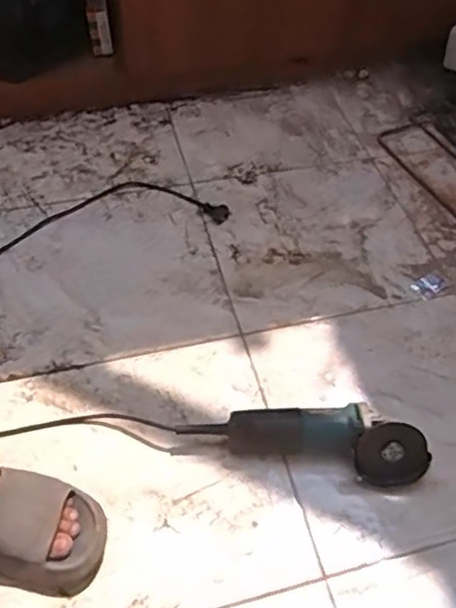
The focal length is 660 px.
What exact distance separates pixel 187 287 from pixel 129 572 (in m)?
0.479

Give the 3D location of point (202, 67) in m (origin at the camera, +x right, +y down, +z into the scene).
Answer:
(-0.060, -0.551, 1.518)

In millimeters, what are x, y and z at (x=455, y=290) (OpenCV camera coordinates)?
(408, -24, 1172)

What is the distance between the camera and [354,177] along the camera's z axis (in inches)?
55.40

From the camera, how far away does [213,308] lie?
1.134 m

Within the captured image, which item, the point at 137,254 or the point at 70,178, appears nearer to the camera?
the point at 137,254

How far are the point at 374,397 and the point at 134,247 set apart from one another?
1.694ft

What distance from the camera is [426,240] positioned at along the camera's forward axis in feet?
4.160

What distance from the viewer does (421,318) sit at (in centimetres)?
113.7

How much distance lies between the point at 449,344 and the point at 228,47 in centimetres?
85.9

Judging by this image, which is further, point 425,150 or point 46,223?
point 425,150

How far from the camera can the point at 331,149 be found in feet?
4.783

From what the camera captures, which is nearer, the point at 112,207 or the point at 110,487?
the point at 110,487

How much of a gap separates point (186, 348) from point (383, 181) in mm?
608

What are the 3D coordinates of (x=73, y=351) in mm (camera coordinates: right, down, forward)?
(-248, 76, 1080)

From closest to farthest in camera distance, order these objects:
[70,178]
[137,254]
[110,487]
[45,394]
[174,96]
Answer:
[110,487] → [45,394] → [137,254] → [70,178] → [174,96]

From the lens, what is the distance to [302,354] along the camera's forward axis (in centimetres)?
108.3

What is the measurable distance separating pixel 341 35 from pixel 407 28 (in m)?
0.166

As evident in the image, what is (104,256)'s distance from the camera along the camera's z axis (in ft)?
3.997

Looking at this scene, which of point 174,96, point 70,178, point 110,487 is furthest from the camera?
point 174,96

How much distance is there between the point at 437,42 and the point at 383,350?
920mm

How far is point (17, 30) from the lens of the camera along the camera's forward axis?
4.489 feet

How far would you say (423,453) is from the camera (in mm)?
901
